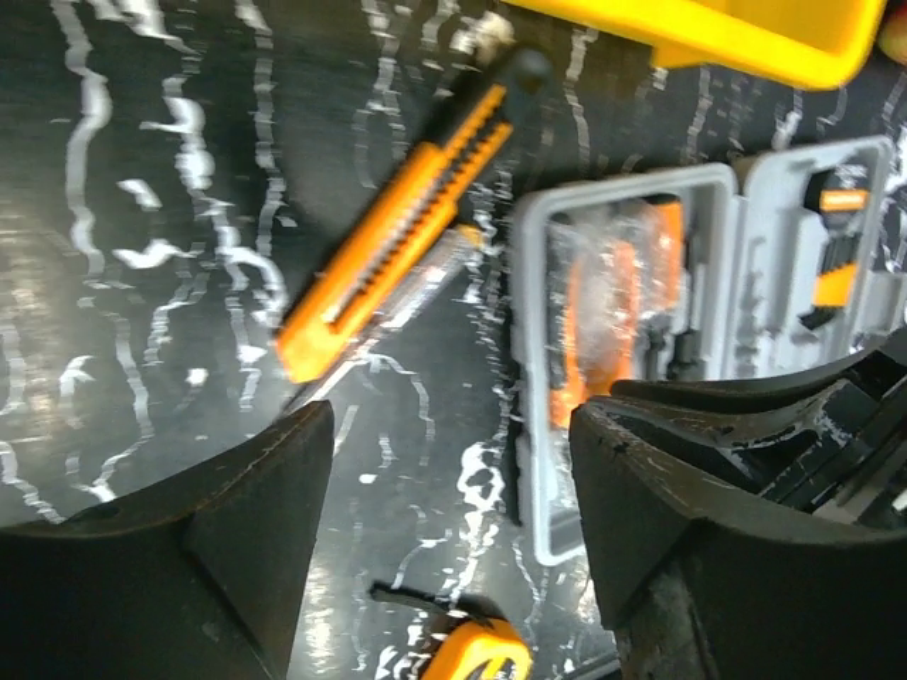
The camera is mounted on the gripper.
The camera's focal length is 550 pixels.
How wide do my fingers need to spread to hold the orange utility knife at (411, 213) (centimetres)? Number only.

2.7

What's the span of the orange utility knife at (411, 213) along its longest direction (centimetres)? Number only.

15.5

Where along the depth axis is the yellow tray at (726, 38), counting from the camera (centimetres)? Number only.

19.1

